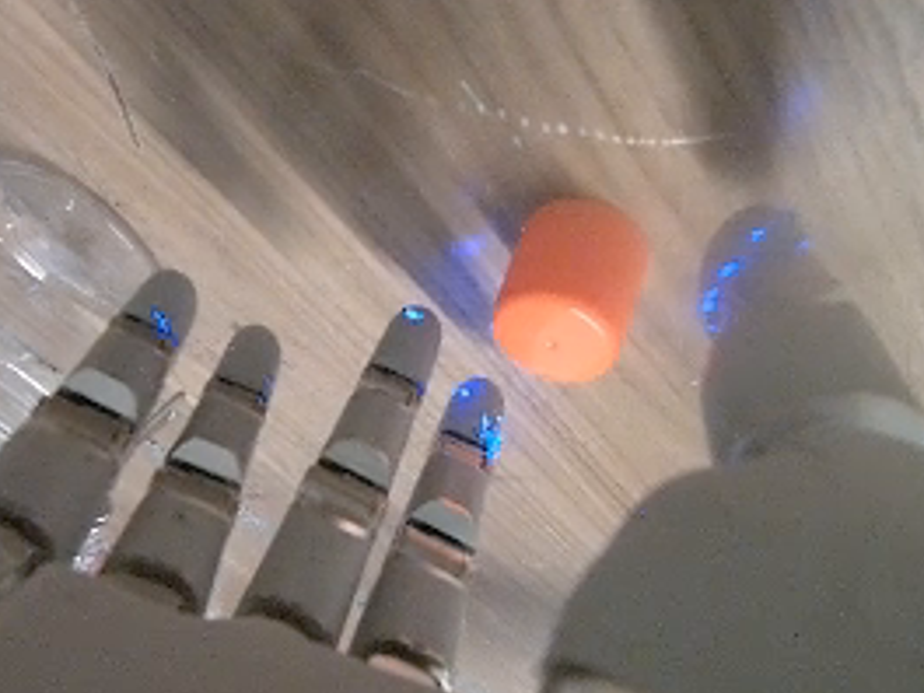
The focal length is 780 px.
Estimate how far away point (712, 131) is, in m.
0.13
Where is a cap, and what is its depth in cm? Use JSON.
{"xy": [558, 292], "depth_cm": 14.6}
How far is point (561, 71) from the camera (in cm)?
13.5
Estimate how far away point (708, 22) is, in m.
0.12
